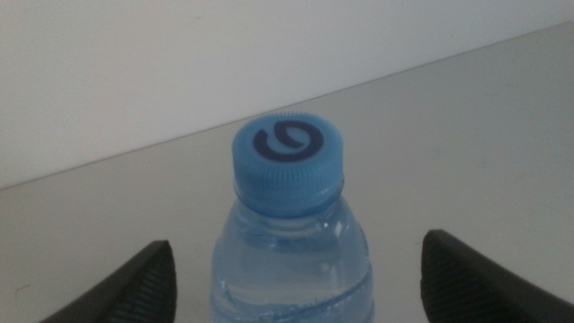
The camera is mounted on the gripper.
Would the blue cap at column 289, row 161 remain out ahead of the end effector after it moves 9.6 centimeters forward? yes
